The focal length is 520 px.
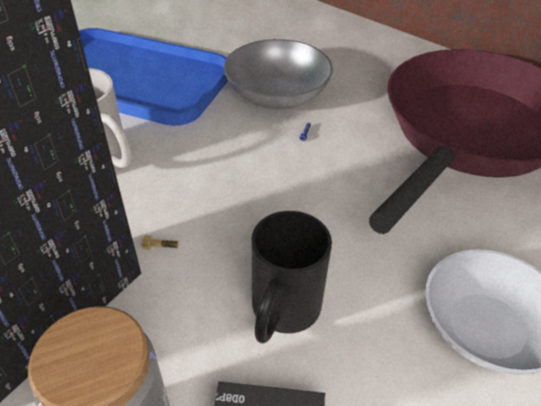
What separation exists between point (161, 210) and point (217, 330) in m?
0.164

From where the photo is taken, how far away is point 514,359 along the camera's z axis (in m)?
0.445

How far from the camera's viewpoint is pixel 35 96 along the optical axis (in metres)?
0.318

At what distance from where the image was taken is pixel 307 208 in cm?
57.3

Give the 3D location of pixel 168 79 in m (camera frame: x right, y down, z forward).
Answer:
(-0.147, -0.178, 0.744)

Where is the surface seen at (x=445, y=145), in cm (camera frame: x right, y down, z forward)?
(19.4, -6.3, 58.3)

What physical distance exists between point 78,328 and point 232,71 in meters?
0.486

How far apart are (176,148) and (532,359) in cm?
43.8

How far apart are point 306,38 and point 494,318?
0.538m

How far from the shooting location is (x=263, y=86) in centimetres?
73.3

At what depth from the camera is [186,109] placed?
2.274 ft

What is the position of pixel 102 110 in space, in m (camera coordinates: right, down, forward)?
(-0.178, -0.098, 0.546)

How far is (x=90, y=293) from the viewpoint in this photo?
45.0cm

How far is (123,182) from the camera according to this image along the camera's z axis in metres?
0.597

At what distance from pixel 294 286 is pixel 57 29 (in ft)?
0.814

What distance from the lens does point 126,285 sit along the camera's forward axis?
1.614ft

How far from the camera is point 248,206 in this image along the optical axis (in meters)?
0.573
